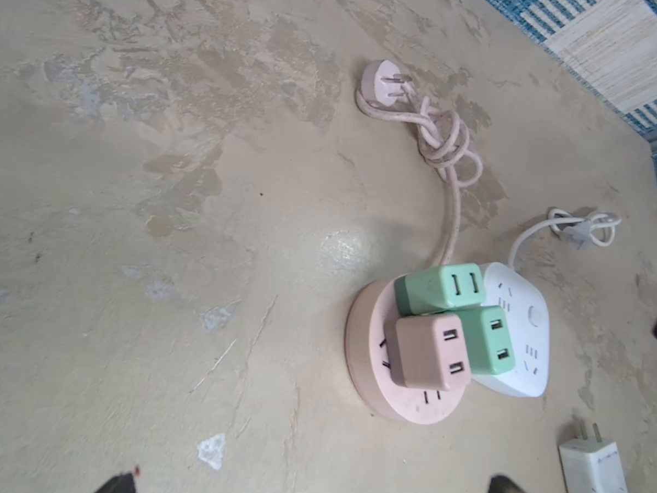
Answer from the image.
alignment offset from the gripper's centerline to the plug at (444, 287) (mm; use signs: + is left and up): -85, -38
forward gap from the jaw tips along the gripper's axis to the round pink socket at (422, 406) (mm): 119
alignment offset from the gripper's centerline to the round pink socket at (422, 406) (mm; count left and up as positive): -79, -122
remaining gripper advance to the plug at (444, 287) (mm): 131
